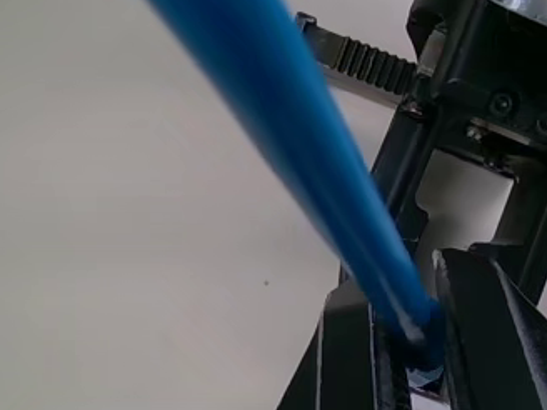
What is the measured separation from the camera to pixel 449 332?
0.239 ft

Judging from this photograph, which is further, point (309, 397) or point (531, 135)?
point (531, 135)

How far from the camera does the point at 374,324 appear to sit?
78 mm

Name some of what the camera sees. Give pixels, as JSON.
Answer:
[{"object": "blue cable", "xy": [230, 67]}]

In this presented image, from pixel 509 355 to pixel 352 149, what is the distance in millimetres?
28

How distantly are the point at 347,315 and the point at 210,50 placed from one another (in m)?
0.043

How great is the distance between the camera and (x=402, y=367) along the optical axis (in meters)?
0.079

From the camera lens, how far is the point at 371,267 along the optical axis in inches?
2.55

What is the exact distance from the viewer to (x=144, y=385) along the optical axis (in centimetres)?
17.9

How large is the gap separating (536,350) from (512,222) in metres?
0.077

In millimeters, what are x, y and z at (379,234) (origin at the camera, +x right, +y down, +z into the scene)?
(10, 3, 62)

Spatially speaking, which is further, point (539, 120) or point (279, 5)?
point (539, 120)

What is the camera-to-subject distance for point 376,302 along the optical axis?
71 millimetres

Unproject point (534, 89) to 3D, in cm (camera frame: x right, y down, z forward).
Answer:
(4.9, -2.2, 12.1)

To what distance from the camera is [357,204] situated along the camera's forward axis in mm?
60

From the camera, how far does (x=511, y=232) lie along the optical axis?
0.139m

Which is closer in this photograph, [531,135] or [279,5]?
[279,5]
